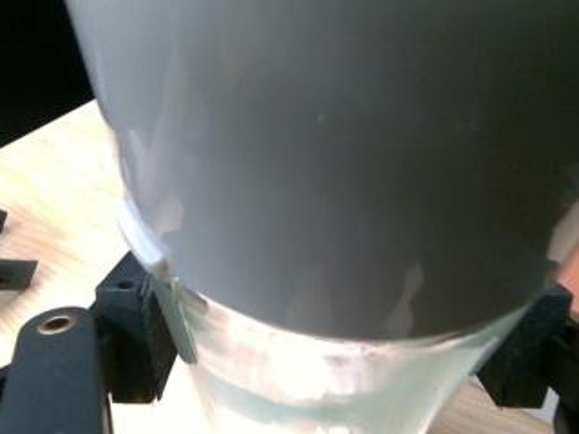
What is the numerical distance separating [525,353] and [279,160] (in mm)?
66

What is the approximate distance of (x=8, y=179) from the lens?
431 mm

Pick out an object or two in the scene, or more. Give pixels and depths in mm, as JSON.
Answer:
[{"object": "cup", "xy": [328, 163], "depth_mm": 38}]

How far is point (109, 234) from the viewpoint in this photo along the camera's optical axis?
1.142 ft

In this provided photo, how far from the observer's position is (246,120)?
0.037 metres

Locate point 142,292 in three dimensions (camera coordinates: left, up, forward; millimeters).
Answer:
(28, -14, 73)

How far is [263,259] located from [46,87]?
1311 millimetres

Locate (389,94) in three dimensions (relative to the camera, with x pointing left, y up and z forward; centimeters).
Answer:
(-0.8, 1.0, 3.3)

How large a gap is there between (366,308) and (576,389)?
0.046 m

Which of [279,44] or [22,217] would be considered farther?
[22,217]

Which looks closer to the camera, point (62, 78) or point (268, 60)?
point (268, 60)

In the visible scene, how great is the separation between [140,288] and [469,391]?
213 millimetres

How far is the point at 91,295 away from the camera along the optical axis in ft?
0.978

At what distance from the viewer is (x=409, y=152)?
0.119ft

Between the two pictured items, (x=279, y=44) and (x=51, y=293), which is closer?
(x=279, y=44)

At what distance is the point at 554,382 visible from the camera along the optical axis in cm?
7.2

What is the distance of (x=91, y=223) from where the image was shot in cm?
36.2

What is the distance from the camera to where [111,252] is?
33.0 centimetres
